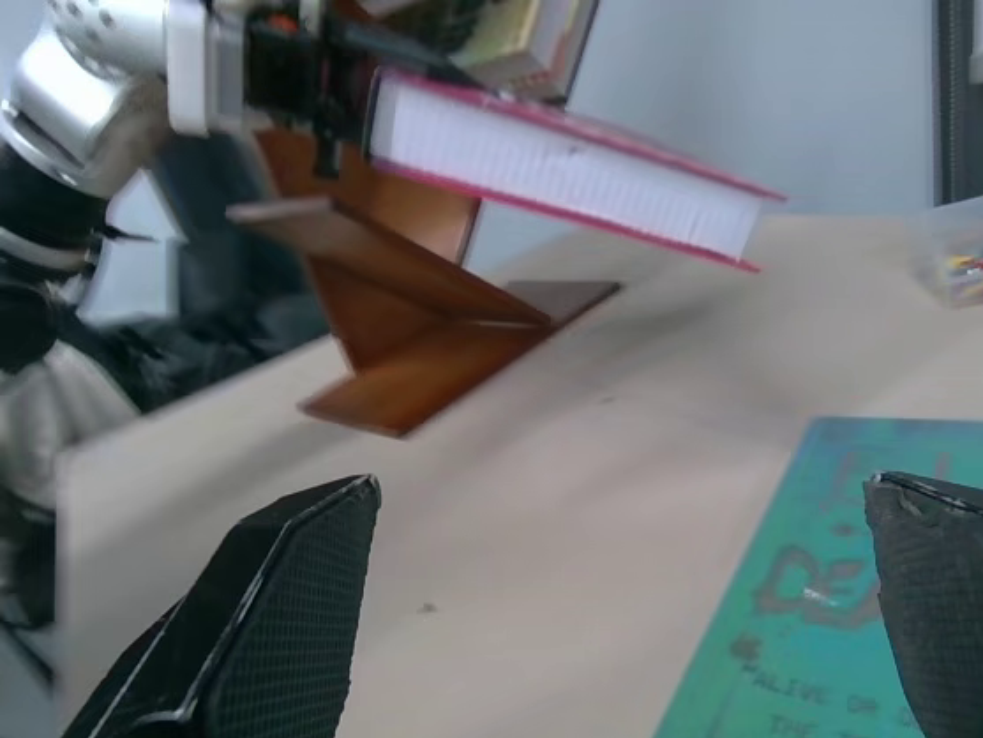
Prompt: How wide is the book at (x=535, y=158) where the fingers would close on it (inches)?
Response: 1.6 inches

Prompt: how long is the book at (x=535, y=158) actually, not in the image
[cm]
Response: 17.7 centimeters

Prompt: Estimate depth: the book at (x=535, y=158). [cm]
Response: 29.9 centimeters

